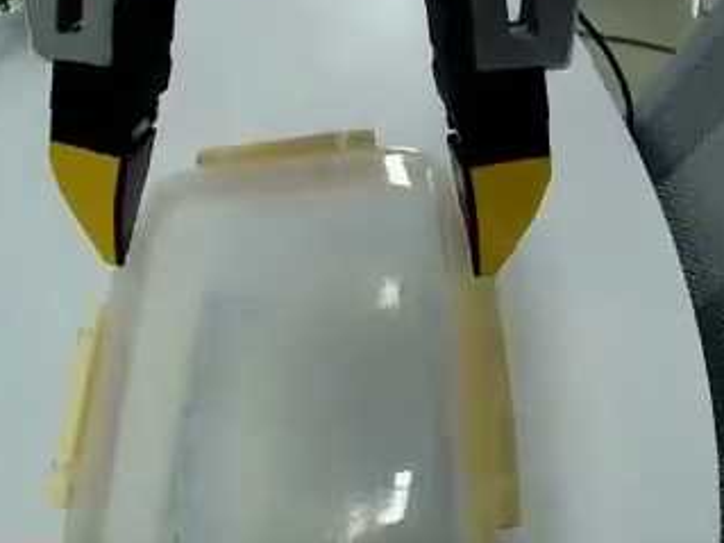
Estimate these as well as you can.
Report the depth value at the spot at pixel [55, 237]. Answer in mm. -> Looks like 251 mm.
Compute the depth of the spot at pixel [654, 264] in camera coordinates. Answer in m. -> I'd estimate 0.203 m.
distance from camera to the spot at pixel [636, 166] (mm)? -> It's 238 mm away.
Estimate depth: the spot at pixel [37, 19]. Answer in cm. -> Looks like 8.1 cm.
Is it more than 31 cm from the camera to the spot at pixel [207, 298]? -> No
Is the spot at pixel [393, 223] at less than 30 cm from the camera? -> Yes
